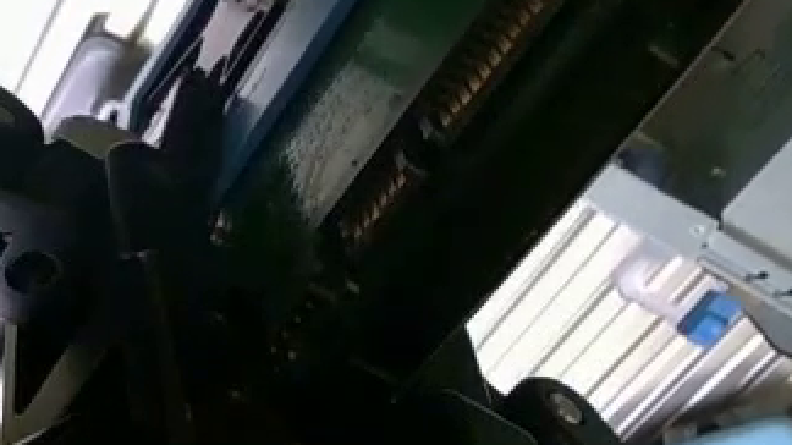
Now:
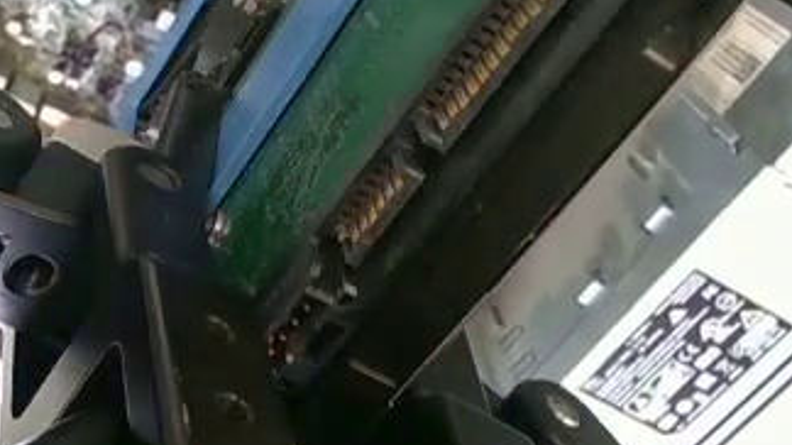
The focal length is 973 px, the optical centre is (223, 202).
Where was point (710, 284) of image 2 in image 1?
out of view
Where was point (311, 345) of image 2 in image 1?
moved
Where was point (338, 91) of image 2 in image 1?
moved
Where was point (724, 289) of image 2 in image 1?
out of view
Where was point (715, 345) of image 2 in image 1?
out of view
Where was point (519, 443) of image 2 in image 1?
on the gripper
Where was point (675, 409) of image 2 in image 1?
out of view
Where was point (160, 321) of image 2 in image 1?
on the gripper
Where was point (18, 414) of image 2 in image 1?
on the gripper
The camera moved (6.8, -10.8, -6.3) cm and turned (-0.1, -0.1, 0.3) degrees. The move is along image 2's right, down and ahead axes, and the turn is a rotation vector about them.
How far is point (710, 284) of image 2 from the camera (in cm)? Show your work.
Match in image 1: out of view, so can't triangulate
Estimated depth ~ 34.1 cm
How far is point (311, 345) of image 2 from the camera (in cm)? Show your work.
Match in image 1: it moved, so can't triangulate
Estimated depth ~ 10.9 cm
